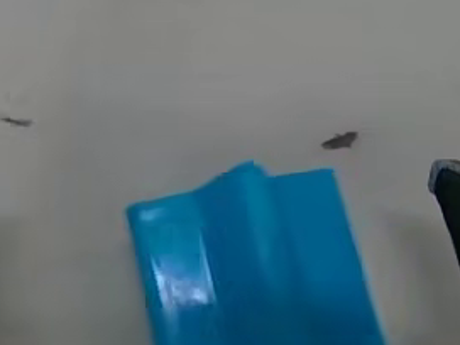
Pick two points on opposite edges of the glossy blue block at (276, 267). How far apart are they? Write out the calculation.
Physical size ~ 3.1 cm
Opposite edges: (146, 302), (356, 247)
Size in the image = sqrt((356 - 146)**2 + (302 - 247)**2) = 217 px
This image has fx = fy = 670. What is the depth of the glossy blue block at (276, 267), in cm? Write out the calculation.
Distance from the camera = focal length * physical size / size in the image = 670 * 3.1 / 217 = 9.6 cm
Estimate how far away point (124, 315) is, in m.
0.107
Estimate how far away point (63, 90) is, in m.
0.127
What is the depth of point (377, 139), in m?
0.121
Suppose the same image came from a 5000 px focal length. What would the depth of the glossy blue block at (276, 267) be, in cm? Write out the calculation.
Distance from the camera = focal length * physical size / size in the image = 5000 * 3.1 / 217 = 71.4 cm
